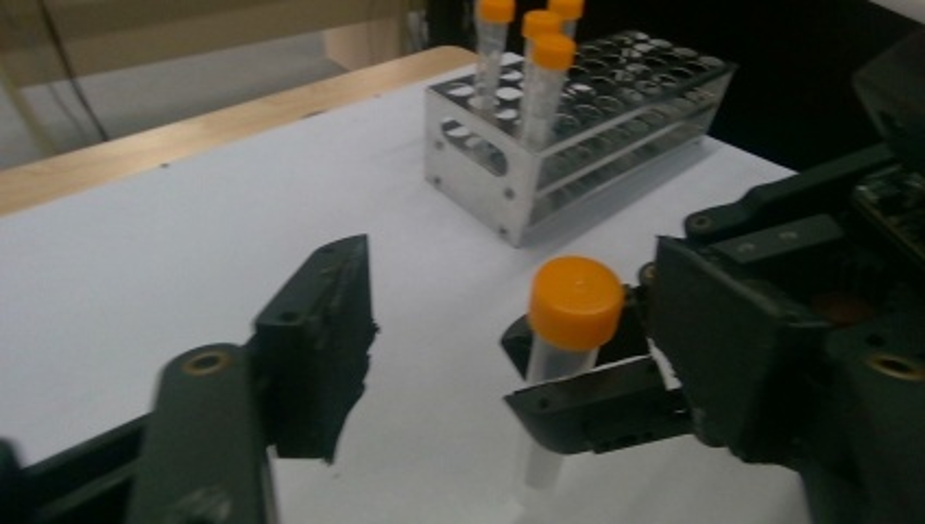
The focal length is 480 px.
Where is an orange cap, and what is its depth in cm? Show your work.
Location: (577, 295)
Endpoints: (531, 296), (621, 311)
Size in pixels = √((621 - 531)² + (311 - 296)²) = 91 px
True size ≈ 2.1 cm
Depth = focal length · true size / size in pixels = 480 · 2.1 / 91 = 11.1 cm
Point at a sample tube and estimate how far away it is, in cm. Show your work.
Location: (553, 46)
Endpoints: (532, 149), (556, 36)
Size in pixels = √((556 - 532)² + (149 - 36)²) = 116 px
True size ≈ 6.1 cm
Depth = focal length · true size / size in pixels = 480 · 6.1 / 116 = 25.2 cm
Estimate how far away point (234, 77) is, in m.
2.029
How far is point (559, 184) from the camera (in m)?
0.302
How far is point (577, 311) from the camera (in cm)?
10.8
